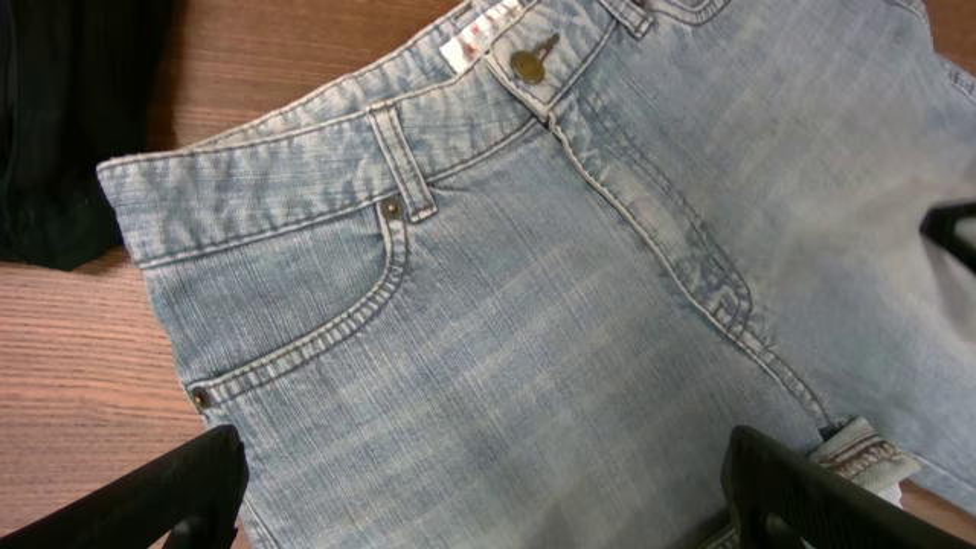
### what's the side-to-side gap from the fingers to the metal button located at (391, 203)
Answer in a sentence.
Relative to the jaws, the side-to-side position of the metal button located at (391, 203) is 43 mm to the left.

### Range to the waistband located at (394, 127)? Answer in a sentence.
As far as I can tell, the waistband located at (394, 127) is 219 mm from the camera.

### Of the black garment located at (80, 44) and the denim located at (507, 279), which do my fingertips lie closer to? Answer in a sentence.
Weighing the black garment located at (80, 44) against the denim located at (507, 279), the one closer to the hand is the denim.

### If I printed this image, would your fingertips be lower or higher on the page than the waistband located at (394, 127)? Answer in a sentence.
The fingertips are lower in the image.

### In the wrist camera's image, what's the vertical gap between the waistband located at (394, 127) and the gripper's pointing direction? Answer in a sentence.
Measured in the wrist cam image, the waistband located at (394, 127)'s vertical distance from the end effector's aim line is 35 mm up.

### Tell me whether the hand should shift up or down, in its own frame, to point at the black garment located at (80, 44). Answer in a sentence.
In the gripper's frame, pointing straight at the black garment located at (80, 44) requires the gripper to move up.

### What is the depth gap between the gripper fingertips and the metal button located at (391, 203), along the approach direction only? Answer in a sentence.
In the pointing direction, the distance still to close between the jaws and the metal button located at (391, 203) is 142 mm.

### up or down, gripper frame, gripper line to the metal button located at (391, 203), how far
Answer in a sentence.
The up/down move of the end effector in its own frame that lines it up with the metal button located at (391, 203) is 4 mm up.

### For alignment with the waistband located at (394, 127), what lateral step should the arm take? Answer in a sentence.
The lateral move that lines the hand up with the waistband located at (394, 127) is 41 mm to the left.

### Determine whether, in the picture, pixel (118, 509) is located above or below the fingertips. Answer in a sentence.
In the picture, pixel (118, 509) is below the fingertips.

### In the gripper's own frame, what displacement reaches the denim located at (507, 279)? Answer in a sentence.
In the end effector's own frame, reaching the denim located at (507, 279) takes a move of 9 mm to the right, 32 mm down and 137 mm forward.

